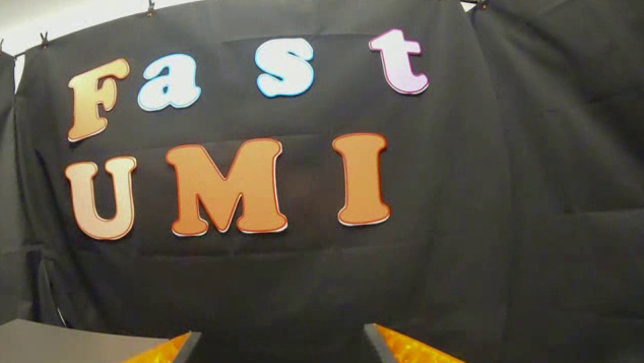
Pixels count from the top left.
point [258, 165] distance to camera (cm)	102.7
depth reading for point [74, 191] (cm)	103.2
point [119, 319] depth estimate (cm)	101.0
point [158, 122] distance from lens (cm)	105.3
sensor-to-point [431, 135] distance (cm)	107.7
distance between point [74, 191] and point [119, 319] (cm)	60.9
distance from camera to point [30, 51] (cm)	106.9
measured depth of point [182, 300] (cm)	100.1
